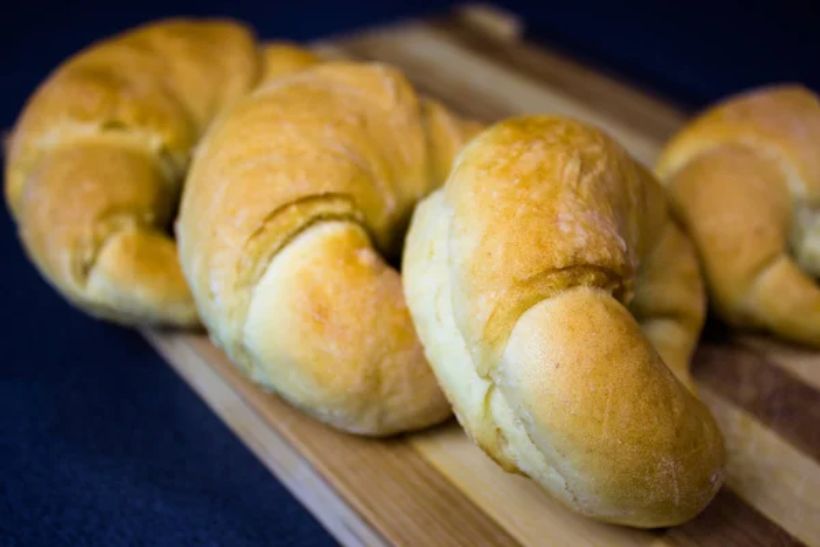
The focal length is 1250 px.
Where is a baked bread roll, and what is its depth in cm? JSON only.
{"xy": [566, 322], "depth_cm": 26.6}
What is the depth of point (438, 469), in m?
0.303
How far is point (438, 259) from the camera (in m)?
0.290
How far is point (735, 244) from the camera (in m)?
0.338
